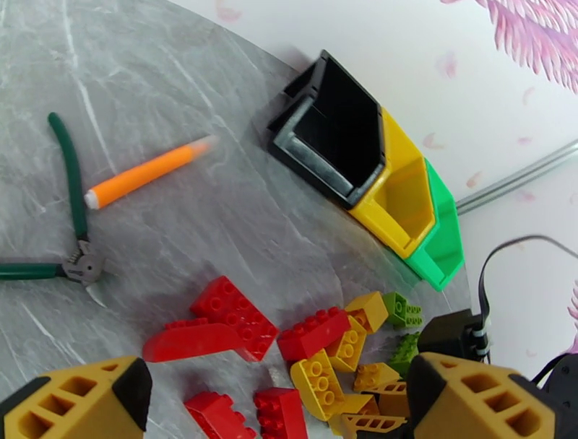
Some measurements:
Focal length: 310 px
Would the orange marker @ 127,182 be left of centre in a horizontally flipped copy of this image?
No
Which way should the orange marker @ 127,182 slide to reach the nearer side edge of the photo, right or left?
Left
